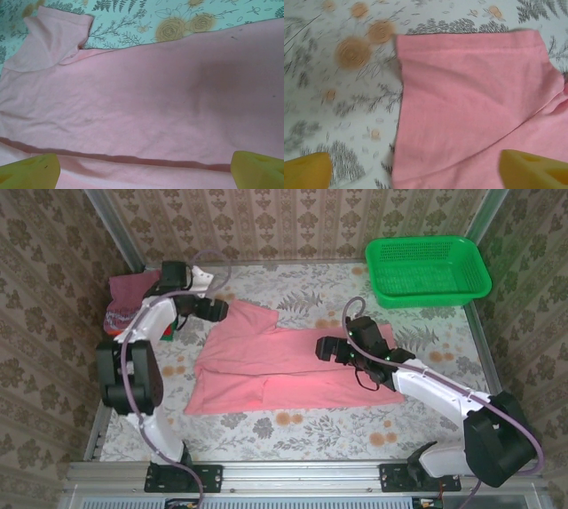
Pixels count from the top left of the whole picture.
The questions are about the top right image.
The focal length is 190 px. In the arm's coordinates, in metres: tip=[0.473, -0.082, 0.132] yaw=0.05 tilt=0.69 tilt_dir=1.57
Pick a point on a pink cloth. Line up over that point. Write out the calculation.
Pink cloth: pixel (473, 118)
Spot straight below the gripper: (410, 147)
Offset right in the image ≈ 0.070 m
Offset up in the image ≈ 0.029 m
Image right, in the arm's axes = (cos(yaw), sin(yaw)) = (cos(0.05), sin(0.05)) = (0.999, 0.050)
Image up, in the arm's axes = (-sin(yaw), cos(yaw)) = (-0.050, 0.999)
Move = offset right * image right + offset up * image up = 0.070 * (0.999, 0.050) + 0.029 * (-0.050, 0.999) = (0.068, 0.032) m
Target = tip + move = (0.473, -0.082) + (0.068, 0.032) = (0.541, -0.050) m
Distance to move = sqrt(0.068^2 + 0.032^2) = 0.075 m
Lined up to begin with (within 0.02 m)? 0.075 >= 0.02, so no
